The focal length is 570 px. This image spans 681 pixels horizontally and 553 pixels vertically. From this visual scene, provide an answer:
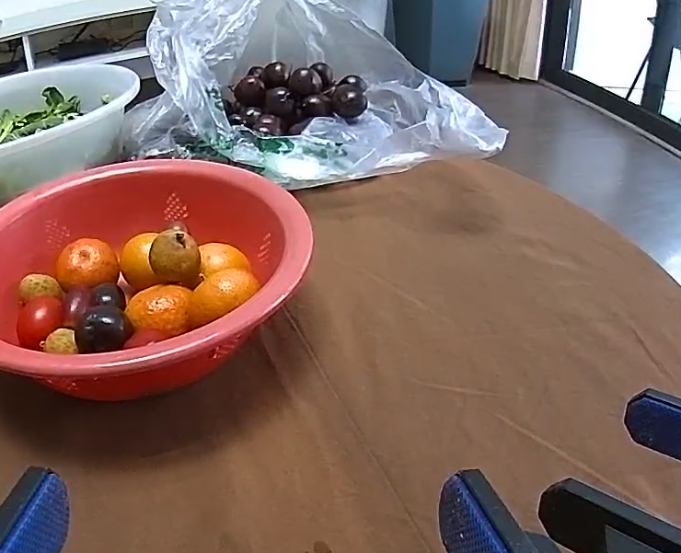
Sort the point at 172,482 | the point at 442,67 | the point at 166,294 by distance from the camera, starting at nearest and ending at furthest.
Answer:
the point at 172,482, the point at 166,294, the point at 442,67

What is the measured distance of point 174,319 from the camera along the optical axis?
0.882ft

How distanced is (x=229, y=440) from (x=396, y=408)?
82mm

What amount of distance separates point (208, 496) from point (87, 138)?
0.28m

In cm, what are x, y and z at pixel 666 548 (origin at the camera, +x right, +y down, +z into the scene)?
(7.9, 6.0, 10.6)

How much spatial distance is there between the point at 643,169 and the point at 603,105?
677mm

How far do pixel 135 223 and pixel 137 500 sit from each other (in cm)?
19.6

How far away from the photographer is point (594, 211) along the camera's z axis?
1.57m

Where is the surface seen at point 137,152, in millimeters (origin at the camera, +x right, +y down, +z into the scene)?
(-157, -101, 421)

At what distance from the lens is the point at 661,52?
216.7 cm

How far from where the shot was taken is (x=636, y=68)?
2345mm

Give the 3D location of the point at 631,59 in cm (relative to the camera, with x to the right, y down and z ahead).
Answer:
(142.9, -105.3, 234.6)

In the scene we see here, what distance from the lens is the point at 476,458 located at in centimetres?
24.8

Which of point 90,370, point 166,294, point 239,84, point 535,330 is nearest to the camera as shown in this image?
point 90,370

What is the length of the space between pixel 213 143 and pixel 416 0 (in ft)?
6.61

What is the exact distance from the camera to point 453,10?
6.909 feet

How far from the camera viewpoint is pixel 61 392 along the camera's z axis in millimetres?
242

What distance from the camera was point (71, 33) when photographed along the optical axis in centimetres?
184.4

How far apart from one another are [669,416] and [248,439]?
17.9 cm

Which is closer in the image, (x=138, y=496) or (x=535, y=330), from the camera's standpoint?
(x=138, y=496)

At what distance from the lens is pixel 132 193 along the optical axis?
0.35m

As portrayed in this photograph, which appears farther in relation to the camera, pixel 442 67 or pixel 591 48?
pixel 591 48

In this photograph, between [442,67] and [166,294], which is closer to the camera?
[166,294]
